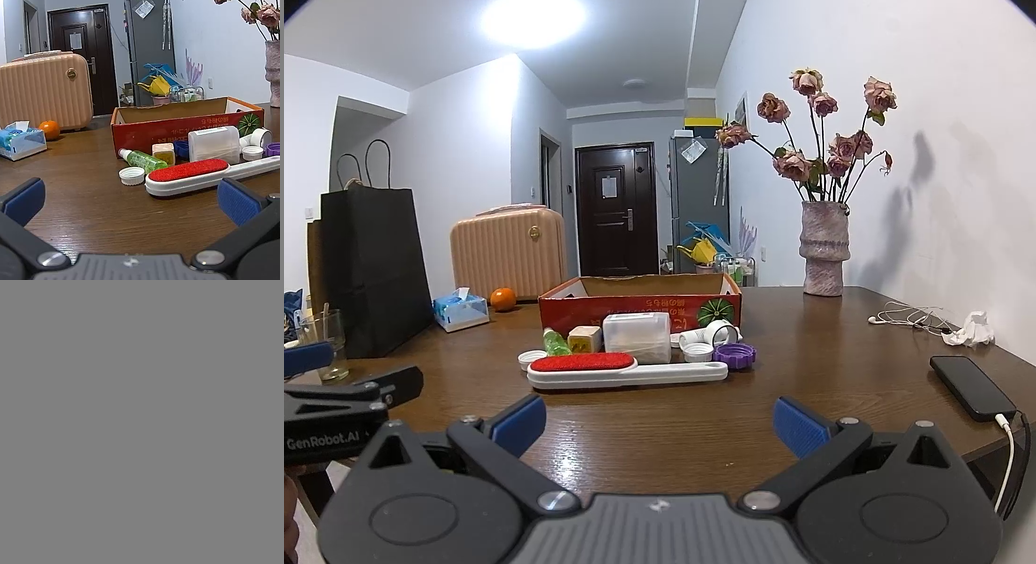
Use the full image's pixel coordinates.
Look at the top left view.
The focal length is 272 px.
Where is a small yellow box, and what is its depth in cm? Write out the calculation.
Position in the image: (163, 152)
Opposite edges: (152, 155), (174, 153)
Size in pixels = sqrt((174 - 152)^2 + (155 - 153)^2) = 22 px
Actual size ≈ 4.0 cm
Distance from the camera = focal length * actual size / size in pixels = 272 * 4.0 / 22 = 49.5 cm
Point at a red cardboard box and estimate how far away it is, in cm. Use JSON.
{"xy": [170, 123], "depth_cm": 53.5}
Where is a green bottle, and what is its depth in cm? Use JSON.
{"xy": [143, 159], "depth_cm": 45.0}
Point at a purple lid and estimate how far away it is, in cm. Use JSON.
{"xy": [279, 150], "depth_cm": 42.6}
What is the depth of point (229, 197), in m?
0.119
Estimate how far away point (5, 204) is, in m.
0.096
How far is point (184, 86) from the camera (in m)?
2.778
